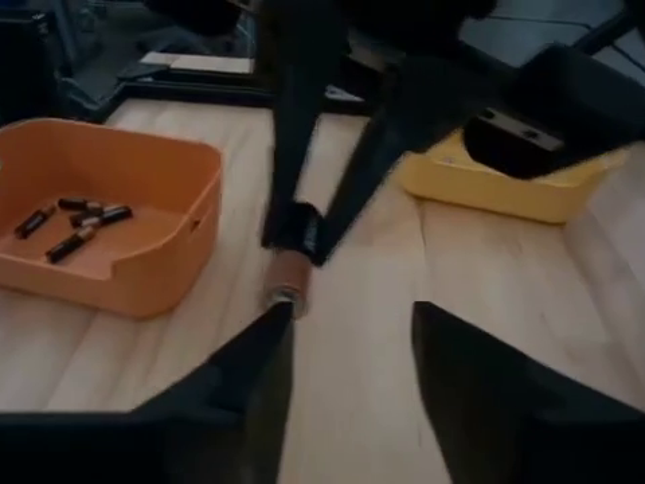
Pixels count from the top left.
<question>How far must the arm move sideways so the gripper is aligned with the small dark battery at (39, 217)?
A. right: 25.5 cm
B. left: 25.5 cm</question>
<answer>B</answer>
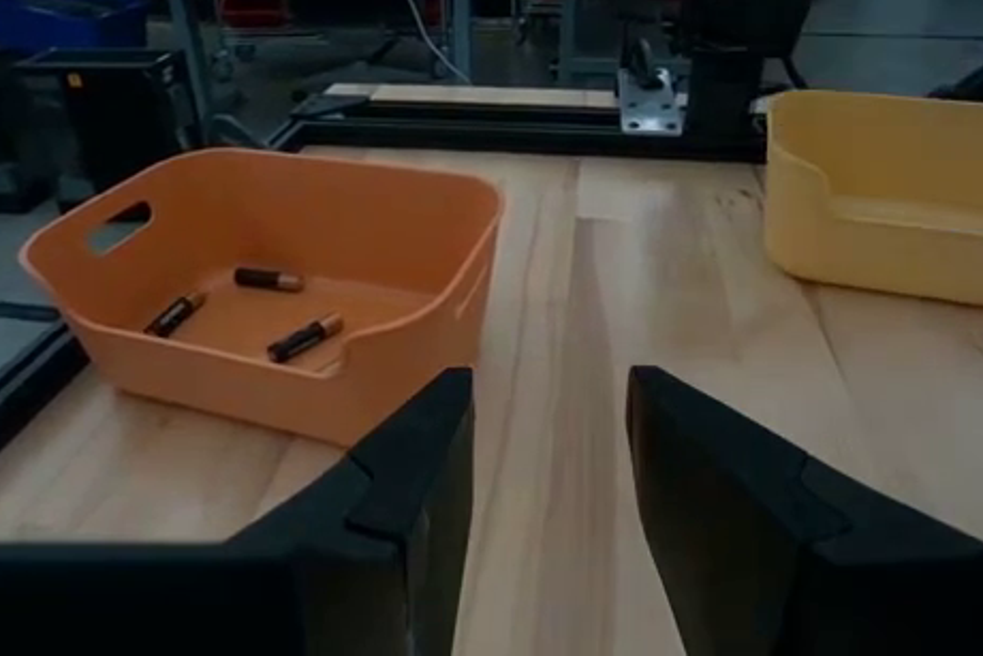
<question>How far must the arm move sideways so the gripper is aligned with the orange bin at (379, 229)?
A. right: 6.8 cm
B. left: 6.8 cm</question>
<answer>B</answer>
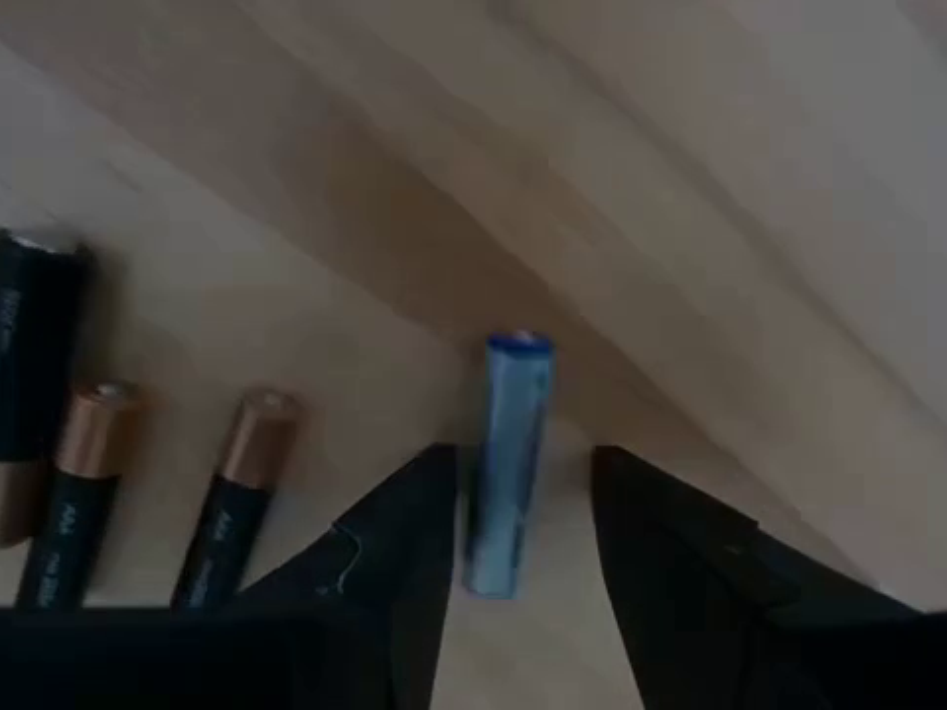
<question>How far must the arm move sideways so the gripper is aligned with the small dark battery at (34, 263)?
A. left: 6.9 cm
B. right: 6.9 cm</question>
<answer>A</answer>
